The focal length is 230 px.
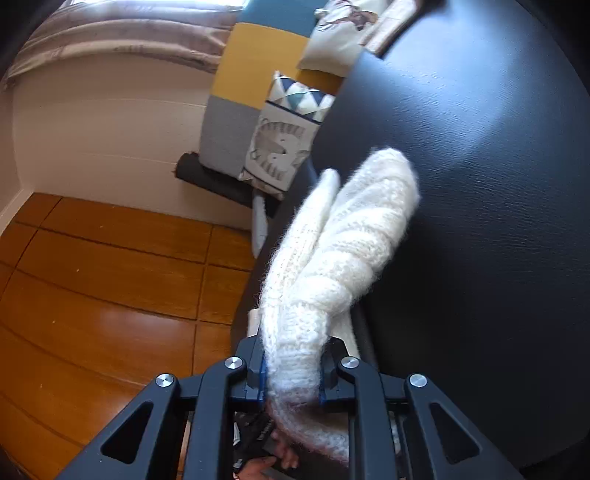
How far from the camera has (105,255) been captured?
1.02 meters

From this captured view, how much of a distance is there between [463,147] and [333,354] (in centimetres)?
16.0

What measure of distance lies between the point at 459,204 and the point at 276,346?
141 mm

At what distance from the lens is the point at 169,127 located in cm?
100.0

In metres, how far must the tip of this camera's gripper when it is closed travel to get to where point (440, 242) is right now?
0.11

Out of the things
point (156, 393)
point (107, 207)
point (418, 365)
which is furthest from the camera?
point (107, 207)

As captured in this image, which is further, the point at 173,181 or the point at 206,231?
the point at 206,231

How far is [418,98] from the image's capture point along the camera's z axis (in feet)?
0.50

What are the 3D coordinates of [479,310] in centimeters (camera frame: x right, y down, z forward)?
(10.8, 3.0, 9.4)

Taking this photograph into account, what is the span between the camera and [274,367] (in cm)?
7.8

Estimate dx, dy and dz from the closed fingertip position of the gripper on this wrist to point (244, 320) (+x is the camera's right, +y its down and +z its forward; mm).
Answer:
(-152, 170, 591)

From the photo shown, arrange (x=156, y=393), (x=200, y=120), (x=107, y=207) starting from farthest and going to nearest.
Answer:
(x=107, y=207), (x=200, y=120), (x=156, y=393)

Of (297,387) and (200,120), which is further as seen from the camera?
(200,120)

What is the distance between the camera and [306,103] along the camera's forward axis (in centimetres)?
66.0

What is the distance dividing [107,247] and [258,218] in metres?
1.00

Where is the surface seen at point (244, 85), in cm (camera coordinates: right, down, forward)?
(-18.8, -70.7, 71.9)

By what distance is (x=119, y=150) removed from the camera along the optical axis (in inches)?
39.70

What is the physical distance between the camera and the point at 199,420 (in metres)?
0.04

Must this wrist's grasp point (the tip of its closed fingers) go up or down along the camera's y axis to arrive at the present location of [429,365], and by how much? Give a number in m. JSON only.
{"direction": "down", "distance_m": 0.035}

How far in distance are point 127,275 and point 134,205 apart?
23.37 inches

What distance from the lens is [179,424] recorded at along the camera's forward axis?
0.05 meters

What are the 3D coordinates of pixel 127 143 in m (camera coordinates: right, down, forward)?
(-1.001, -0.705, 0.990)

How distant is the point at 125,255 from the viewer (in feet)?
3.58

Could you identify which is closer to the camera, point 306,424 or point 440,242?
point 306,424

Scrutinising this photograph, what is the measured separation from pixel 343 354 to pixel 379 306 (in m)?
0.12

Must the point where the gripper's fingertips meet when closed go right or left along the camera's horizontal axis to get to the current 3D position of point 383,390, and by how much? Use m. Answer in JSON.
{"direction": "right", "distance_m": 0.029}

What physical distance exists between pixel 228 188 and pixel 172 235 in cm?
51.9
